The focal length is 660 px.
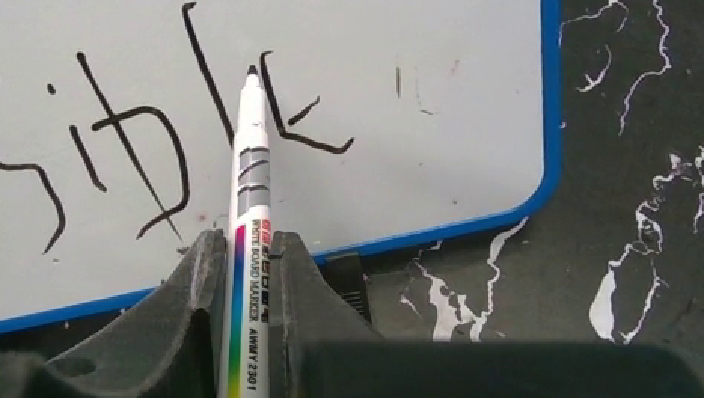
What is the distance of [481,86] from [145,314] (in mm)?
158

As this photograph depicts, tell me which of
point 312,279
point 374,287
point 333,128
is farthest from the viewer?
point 374,287

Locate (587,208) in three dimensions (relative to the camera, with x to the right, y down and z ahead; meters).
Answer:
(0.093, 0.004, 0.274)

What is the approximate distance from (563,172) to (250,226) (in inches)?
6.87

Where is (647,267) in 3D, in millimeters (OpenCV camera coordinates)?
(112, 26, 263)

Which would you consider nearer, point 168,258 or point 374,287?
point 168,258

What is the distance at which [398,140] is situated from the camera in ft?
0.74

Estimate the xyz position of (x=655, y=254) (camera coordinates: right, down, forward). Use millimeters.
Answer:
(115, 21, 264)

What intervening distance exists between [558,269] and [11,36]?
21.2 cm

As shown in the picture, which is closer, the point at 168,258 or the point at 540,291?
the point at 168,258

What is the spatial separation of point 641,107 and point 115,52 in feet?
0.72

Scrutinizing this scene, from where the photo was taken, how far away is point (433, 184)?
236mm

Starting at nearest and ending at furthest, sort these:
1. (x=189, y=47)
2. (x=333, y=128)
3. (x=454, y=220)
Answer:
(x=189, y=47)
(x=333, y=128)
(x=454, y=220)

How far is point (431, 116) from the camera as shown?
0.22 m

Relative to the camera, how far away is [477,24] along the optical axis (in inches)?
8.25

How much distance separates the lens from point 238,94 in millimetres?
203

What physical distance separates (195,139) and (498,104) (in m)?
0.10

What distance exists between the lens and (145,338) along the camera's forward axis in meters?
0.08

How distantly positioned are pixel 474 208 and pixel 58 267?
6.02 inches

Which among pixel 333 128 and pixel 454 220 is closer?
pixel 333 128

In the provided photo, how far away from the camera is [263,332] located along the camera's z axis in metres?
0.09

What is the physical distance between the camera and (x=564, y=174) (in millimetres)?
280

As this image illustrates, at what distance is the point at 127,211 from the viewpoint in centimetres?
21.9
